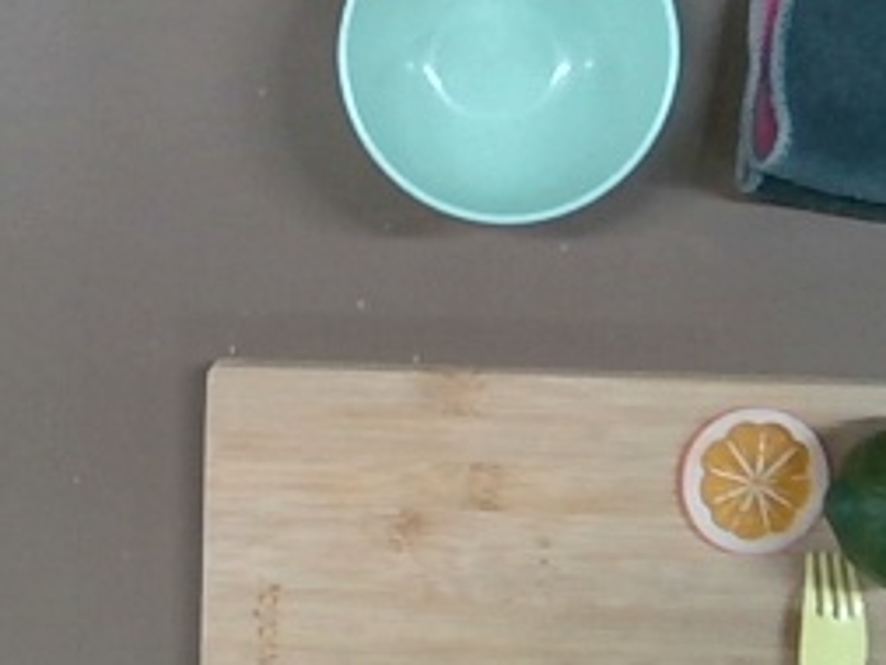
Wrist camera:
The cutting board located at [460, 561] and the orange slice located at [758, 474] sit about 12.0 centimeters from each other.
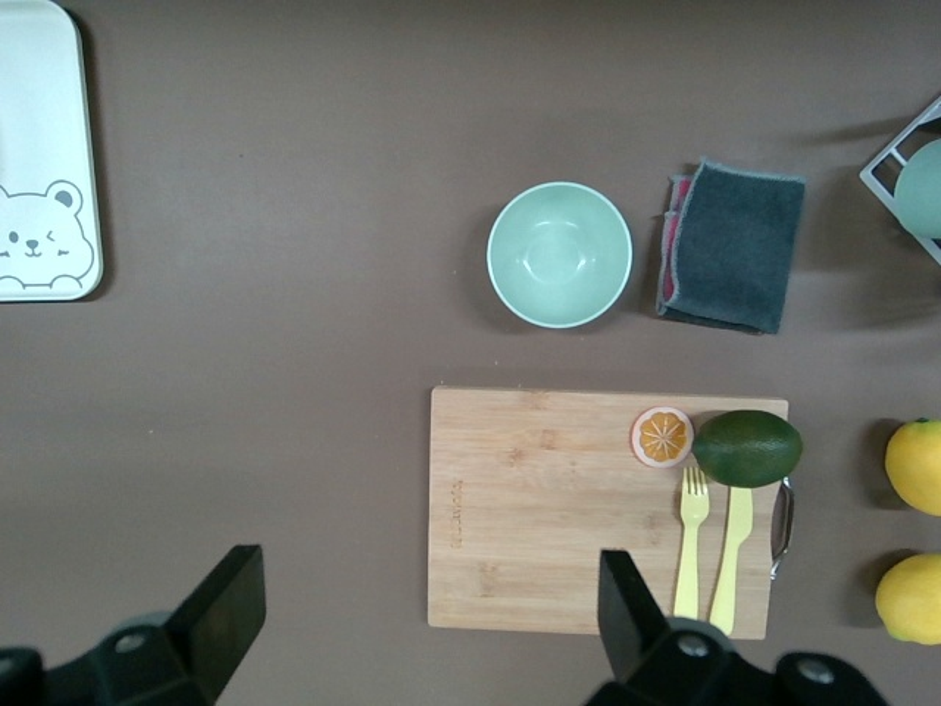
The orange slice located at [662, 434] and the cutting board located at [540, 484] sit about 12.1 centimeters from each other.
